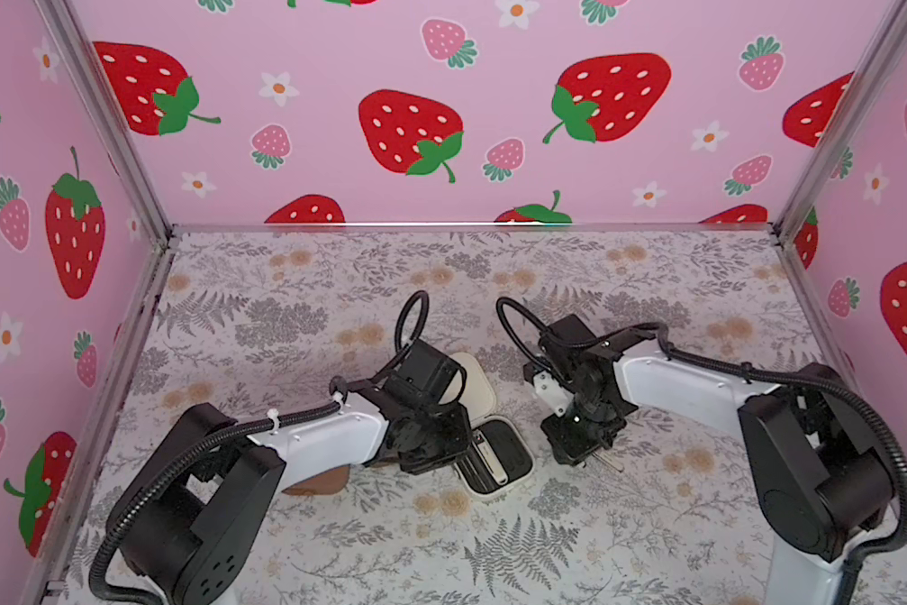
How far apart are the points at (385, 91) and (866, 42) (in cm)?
73.6
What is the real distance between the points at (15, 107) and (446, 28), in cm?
57.8
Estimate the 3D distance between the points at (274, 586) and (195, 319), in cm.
46.8
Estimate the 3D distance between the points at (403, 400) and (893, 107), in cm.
85.4
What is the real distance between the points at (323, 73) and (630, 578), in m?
0.847
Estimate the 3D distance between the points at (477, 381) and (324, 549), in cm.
32.1
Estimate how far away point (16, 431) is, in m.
0.832
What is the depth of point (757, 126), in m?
1.109
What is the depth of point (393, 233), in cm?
123.1
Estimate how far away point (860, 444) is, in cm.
52.3
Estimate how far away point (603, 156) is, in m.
1.154
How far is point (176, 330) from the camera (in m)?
1.089
